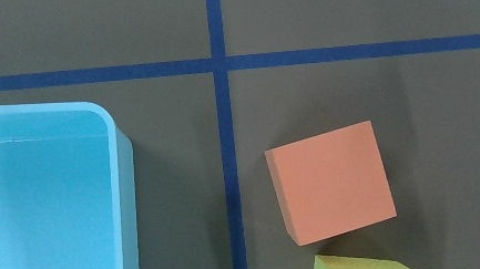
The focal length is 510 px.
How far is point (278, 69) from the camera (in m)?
0.364
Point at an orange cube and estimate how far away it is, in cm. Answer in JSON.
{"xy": [329, 180], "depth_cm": 30.9}
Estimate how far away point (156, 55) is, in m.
0.358
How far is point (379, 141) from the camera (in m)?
0.370
